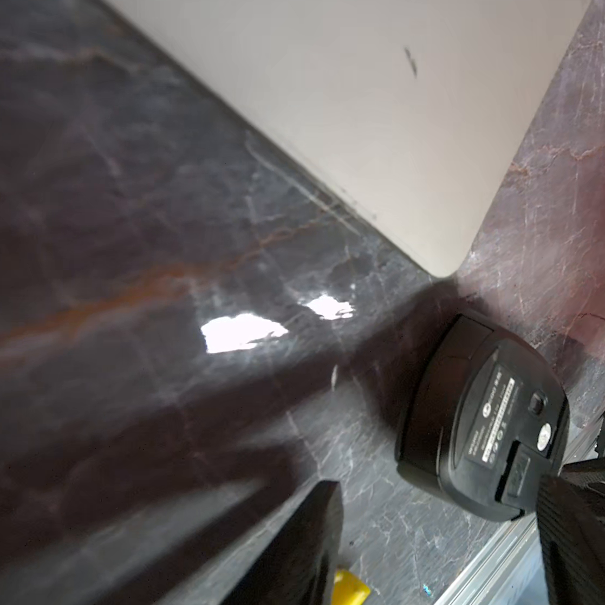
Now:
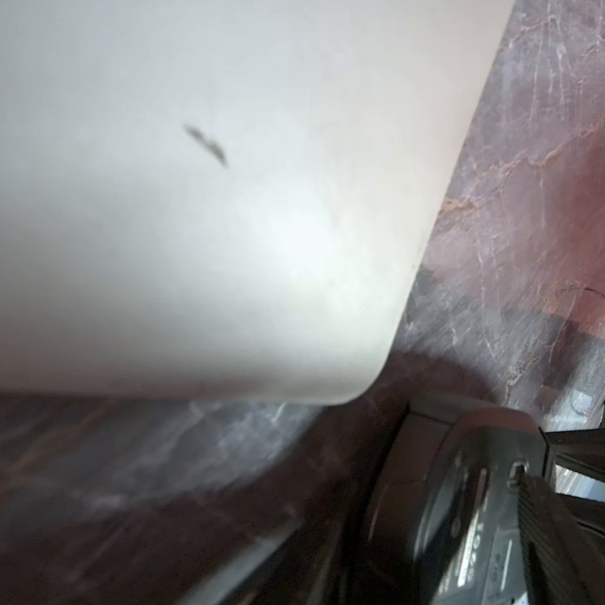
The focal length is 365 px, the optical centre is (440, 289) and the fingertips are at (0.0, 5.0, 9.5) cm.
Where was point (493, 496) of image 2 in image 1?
[516, 407]
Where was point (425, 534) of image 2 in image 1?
[463, 403]
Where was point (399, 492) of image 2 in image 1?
[449, 363]
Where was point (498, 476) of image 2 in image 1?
[521, 394]
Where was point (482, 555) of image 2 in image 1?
[503, 448]
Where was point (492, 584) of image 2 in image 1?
[511, 485]
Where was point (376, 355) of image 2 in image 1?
[466, 235]
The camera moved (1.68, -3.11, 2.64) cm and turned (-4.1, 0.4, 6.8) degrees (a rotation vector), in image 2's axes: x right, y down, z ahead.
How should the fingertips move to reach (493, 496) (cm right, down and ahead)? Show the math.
Same point in image 1: (516, 407)
Lens distortion: small
With the camera's turn undone = (516, 407) rotated by (4.1, -0.4, -6.8) degrees = (524, 369)
Shift in y = 369 − 496 = -127 px
Pixels from centre = 369 − 289 = 80 px
Depth = (focal length × move down − pixels from centre × move ahead) / shift = (365 × (-3.11) − 80 × 2.64) / (-127) = (-1135.15 − 211.2) / (-127) = -1346.35 / (-127) = 10.6 cm
Right of the camera ≈ 1.5 cm
Down from the camera ≈ 5.6 cm
From the fingertips = (right, down, depth) − fingertips = (1.5, 5.6, 10.6) − (0.0, 5.0, 9.5) = (1.5, 0.6, 1.1) cm
Would closing now pinch that exact spot? maybe
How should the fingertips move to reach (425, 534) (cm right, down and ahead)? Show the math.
Same point in image 1: (463, 403)
Lens distortion: small
With the camera's turn undone = (463, 403) rotated by (4.1, -0.4, -6.8) degrees = (472, 372)
Shift in y = 372 − 534 = -162 px
Pixels from centre = 372 − 289 = 83 px
Depth = (focal length × move down − pixels from centre × move ahead) / shift = (365 × (-3.11) − 83 × 2.64) / (-162) = (-1135.15 − 219.12) / (-162) = -1354.27 / (-162) = 8.4 cm
Right of the camera ≈ -0.3 cm
Down from the camera ≈ 5.3 cm
From the fingertips = (right, down, depth) − fingertips = (-0.3, 5.3, 8.4) − (0.0, 5.0, 9.5) = (-0.3, 0.3, -1.1) cm
Would closing now pinch that exact spot? yes
